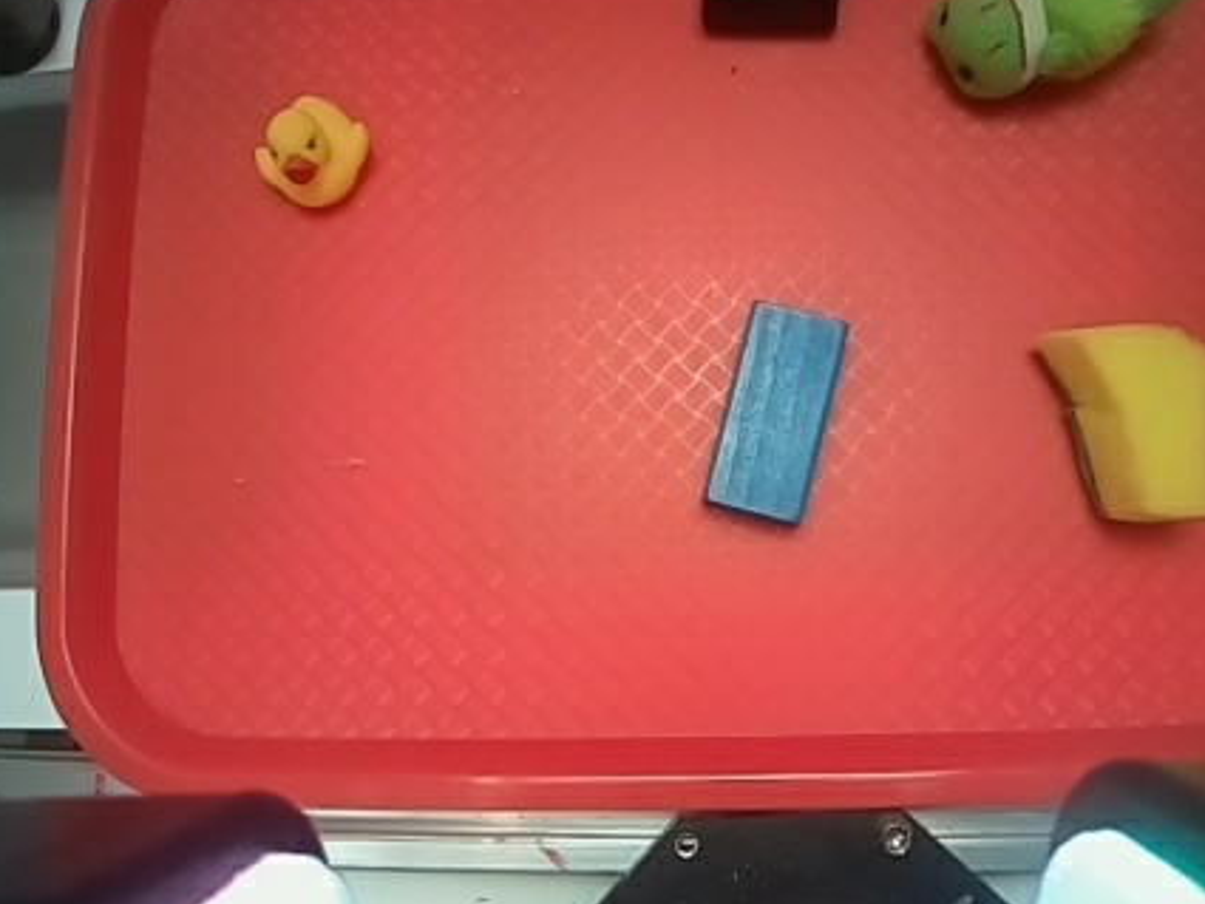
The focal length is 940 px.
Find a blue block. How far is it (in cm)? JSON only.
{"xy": [775, 409], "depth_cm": 27.8}
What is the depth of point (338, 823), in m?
0.30
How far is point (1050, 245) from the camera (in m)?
0.29
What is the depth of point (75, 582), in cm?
29.1
